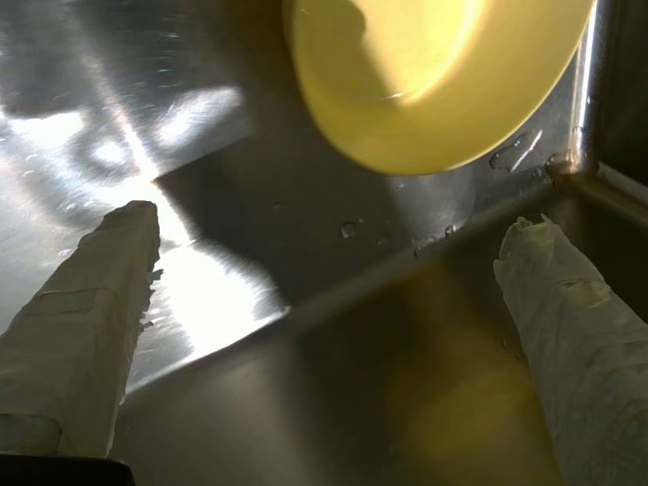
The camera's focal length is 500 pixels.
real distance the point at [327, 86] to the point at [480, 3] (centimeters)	7.8
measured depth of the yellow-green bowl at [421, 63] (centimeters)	23.4
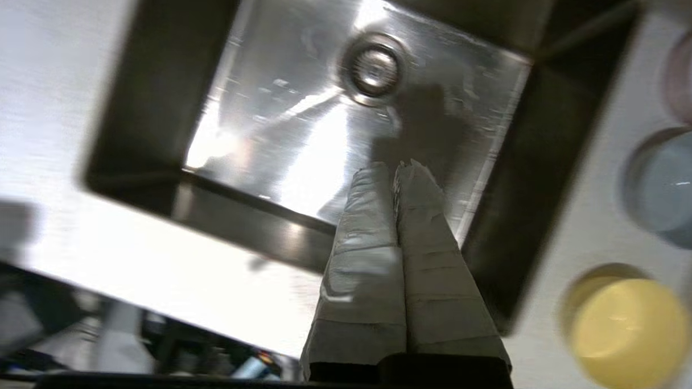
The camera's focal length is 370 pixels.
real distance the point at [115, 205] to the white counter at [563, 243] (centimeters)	49.5
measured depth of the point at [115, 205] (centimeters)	39.4
